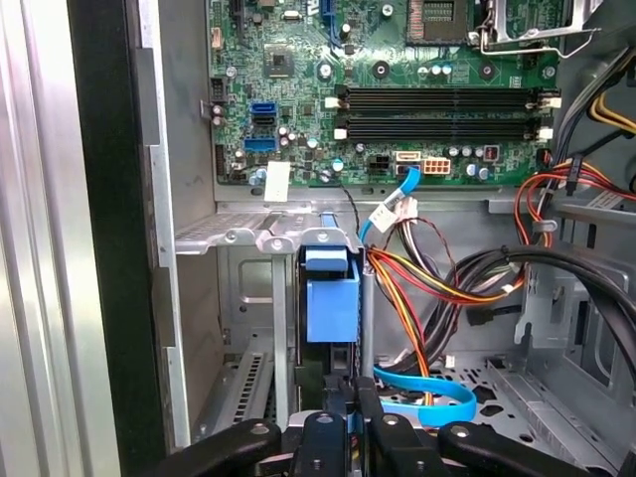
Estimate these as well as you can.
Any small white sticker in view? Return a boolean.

True

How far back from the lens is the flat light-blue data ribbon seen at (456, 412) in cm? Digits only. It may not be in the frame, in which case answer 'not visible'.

16.3

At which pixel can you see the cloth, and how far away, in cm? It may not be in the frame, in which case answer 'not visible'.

not visible

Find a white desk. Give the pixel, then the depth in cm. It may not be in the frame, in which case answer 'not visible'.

not visible

